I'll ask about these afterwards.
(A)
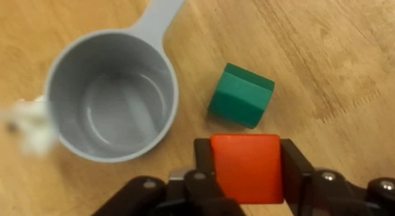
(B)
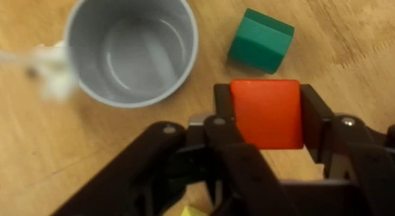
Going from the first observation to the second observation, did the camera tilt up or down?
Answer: Down.
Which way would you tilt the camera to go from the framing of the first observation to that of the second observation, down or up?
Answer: Down.
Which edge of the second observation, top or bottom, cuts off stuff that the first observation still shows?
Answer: Top.
